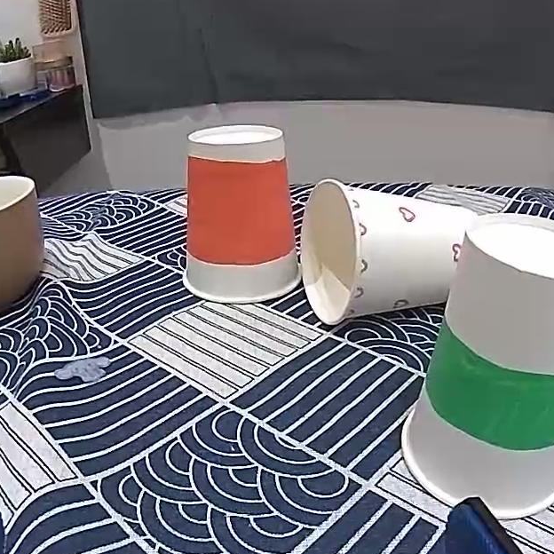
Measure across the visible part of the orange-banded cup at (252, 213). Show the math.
True size ≈ 5.9 cm
Edge pixels: (186, 217), (291, 211)
Apparent size = √((291 − 186)² + (217 − 211)²) = 105 px
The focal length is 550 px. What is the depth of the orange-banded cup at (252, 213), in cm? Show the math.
Depth = focal length × true size / apparent size = 550 × 5.9 / 105 = 30.9 cm
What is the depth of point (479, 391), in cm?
16.0
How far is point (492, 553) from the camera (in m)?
0.09
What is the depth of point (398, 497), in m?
0.19
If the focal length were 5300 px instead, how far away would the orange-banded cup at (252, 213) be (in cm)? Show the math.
Depth = focal length × true size / apparent size = 5300 × 5.9 / 105 = 297.8 cm
